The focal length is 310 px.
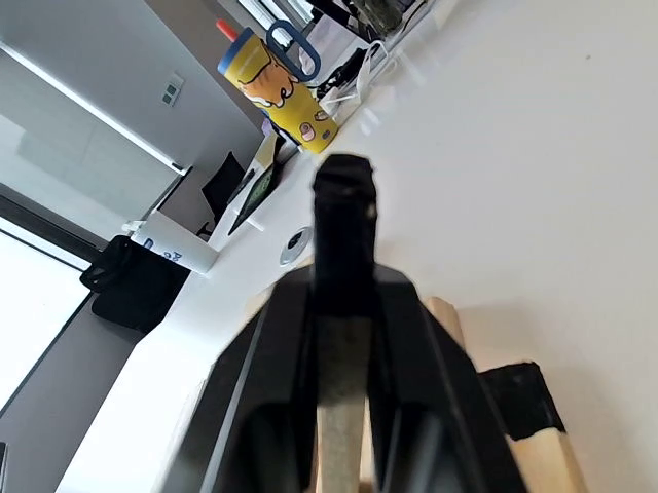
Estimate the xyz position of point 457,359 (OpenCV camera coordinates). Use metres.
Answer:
(0.025, 0.020, 0.064)

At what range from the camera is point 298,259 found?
34.8cm

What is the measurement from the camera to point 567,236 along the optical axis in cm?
13.6

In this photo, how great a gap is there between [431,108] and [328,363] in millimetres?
315

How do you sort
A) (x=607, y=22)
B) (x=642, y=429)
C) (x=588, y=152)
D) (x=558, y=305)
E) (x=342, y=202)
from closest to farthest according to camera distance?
(x=342, y=202) < (x=642, y=429) < (x=558, y=305) < (x=588, y=152) < (x=607, y=22)

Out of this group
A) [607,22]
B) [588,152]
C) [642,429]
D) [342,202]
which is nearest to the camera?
[342,202]

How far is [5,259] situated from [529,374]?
2.324 meters

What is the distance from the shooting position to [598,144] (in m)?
0.150

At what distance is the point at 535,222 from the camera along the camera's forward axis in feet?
0.501

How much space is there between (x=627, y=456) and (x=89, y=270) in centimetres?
204.7

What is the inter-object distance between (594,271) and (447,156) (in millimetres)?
152

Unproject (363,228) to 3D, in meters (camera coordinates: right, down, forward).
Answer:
(0.006, -0.007, 0.067)

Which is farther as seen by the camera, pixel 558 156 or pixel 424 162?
pixel 424 162

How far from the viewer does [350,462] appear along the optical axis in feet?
0.301

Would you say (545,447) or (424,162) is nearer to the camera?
(545,447)

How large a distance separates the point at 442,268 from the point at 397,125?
0.240 meters

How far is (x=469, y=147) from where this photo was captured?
0.230 metres

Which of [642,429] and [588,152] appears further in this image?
[588,152]

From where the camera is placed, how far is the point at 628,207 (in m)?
0.123

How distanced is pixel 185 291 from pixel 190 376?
0.472m

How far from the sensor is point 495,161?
200mm

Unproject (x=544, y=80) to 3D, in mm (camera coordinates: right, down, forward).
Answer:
(139, -120, 207)

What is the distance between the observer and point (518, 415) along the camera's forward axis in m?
0.103
